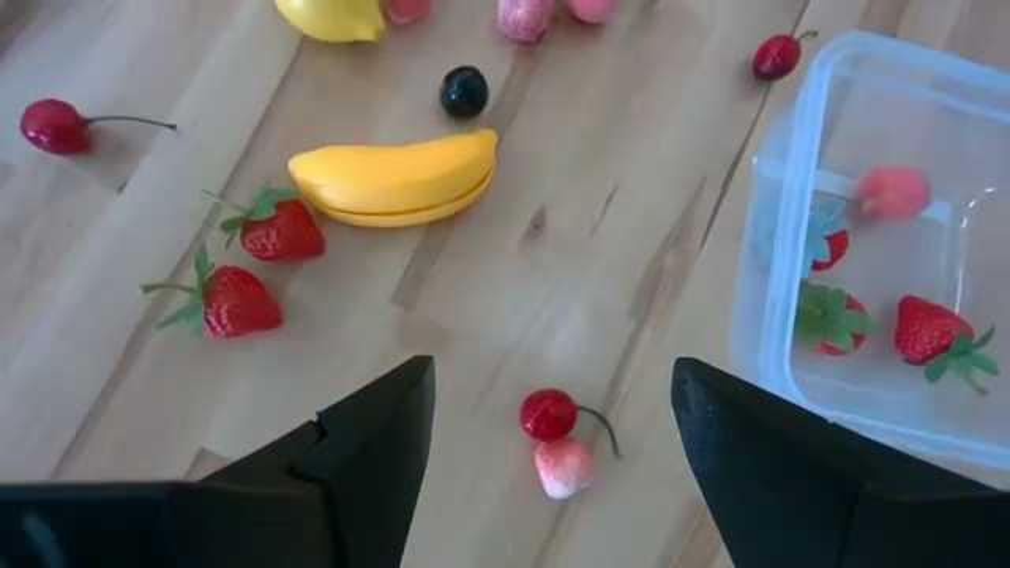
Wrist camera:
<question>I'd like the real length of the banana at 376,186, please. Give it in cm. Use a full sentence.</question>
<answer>The longest measurement of the banana at 376,186 is around 8.6 centimeters.</answer>
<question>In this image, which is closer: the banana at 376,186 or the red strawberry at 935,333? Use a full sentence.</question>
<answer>Between the red strawberry at 935,333 and the banana at 376,186, the nearer to the camera turns out to be the banana.</answer>
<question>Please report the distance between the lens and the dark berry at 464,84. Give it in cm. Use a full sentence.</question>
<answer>The camera's distance to the dark berry at 464,84 comes out to 24.1 centimeters.</answer>
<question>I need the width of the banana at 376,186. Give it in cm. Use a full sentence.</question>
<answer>In reality, the banana at 376,186 is 3.4 centimeters wide.</answer>
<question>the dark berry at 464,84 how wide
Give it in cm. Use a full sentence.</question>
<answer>Width-wise, the dark berry at 464,84 comes in at 2.3 centimeters.</answer>
